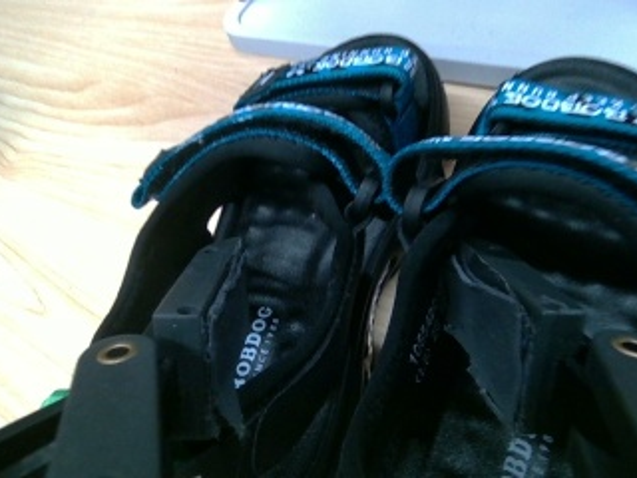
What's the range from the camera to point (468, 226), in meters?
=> Roughly 0.098 meters from the viewpoint.
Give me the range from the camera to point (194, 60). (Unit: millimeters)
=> Depth: 268 millimeters.
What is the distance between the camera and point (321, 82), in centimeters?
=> Estimated at 13.1 centimeters.
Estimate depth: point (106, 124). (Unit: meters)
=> 0.257 meters.
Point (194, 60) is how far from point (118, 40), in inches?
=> Somewhere around 3.0 inches.
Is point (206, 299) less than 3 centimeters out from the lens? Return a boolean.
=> False
